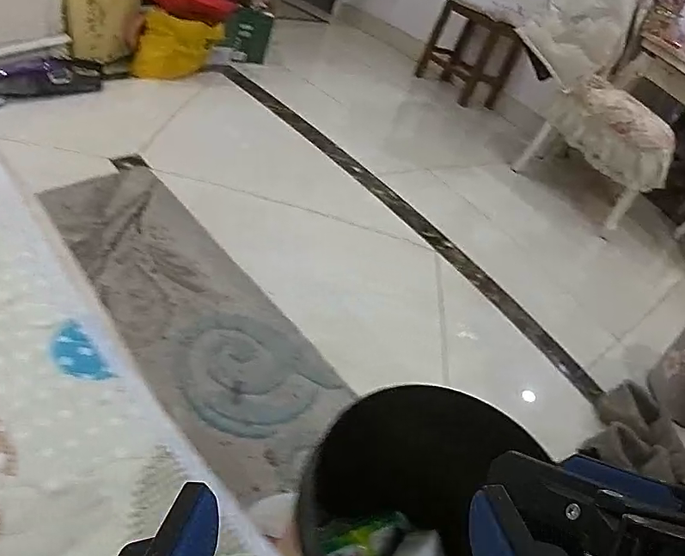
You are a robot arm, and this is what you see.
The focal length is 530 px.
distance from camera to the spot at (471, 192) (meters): 1.762
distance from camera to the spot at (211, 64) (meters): 1.976
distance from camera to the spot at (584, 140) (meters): 1.860
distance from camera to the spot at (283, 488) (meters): 0.746
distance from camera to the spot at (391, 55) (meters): 2.917
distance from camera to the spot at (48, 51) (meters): 1.475
